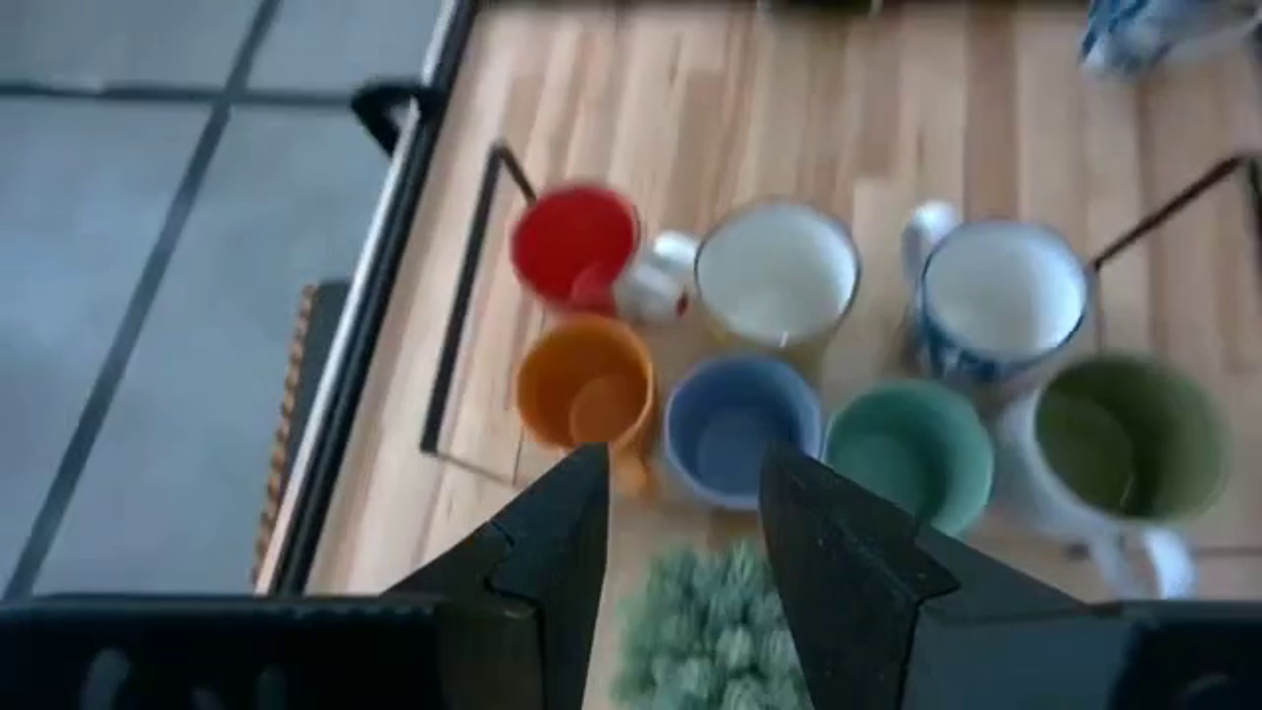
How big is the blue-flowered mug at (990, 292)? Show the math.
Physical size ≈ 9.6 cm
Opposite edges: (969, 384), (1007, 221)
Size in the image = √((1007 − 969)² + (384 − 221)²) = 167 px
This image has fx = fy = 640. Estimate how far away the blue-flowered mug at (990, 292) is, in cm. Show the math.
Distance from the camera = focal length × physical size / size in the image = 640 × 9.6 / 167 = 36.8 cm
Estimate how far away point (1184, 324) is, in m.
0.470
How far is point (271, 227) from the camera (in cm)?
173.2
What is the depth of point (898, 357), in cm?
45.3
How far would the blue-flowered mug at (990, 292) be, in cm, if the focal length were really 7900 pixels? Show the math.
Distance from the camera = focal length × physical size / size in the image = 7900 × 9.6 / 167 = 454.1 cm
